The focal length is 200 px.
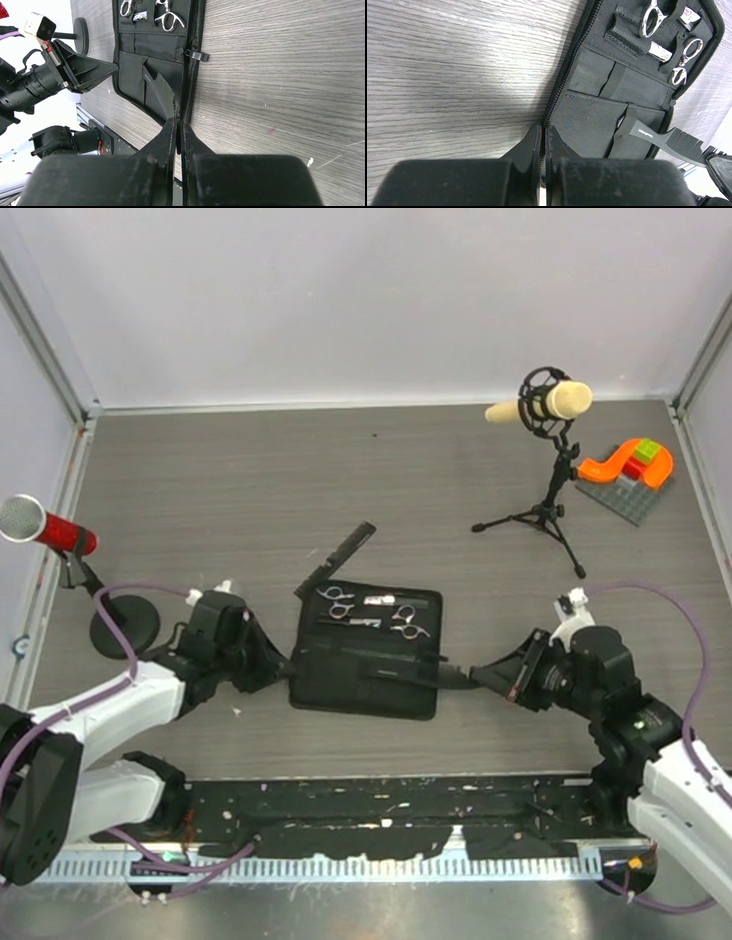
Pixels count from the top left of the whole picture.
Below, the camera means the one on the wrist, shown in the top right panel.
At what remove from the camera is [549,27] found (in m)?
0.124

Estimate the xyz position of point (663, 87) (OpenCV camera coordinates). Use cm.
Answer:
(13.3, -1.8, 23.2)

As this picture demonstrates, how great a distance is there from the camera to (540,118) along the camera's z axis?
15.0cm

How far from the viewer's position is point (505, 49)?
113 mm

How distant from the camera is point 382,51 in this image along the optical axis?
8.1cm

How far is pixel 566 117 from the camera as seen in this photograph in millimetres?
158

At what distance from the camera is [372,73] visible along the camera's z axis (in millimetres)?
82

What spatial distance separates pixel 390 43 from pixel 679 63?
25.9cm

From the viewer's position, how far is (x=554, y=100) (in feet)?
0.463

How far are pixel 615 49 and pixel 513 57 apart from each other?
3.40 inches

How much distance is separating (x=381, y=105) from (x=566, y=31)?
110mm

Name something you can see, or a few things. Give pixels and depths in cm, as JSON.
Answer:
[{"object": "slim black comb", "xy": [667, 139], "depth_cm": 24.9}]

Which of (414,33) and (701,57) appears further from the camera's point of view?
(701,57)

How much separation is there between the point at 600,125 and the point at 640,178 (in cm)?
16.0

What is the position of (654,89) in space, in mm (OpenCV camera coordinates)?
(118, -15, 223)

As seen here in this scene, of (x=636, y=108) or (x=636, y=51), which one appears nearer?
(x=636, y=51)

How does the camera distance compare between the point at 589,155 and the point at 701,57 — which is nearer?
the point at 589,155

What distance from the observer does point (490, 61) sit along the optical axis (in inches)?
4.35
